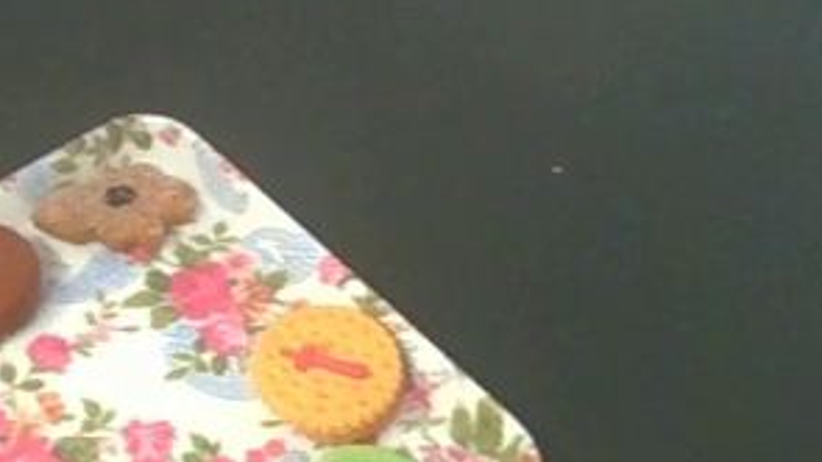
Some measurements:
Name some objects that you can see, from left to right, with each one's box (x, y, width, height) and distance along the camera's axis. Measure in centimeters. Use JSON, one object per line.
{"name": "brown flower-shaped cookie", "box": [33, 161, 165, 89], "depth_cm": 43.3}
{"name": "orange swirl cookie", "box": [251, 306, 153, 137], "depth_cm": 38.8}

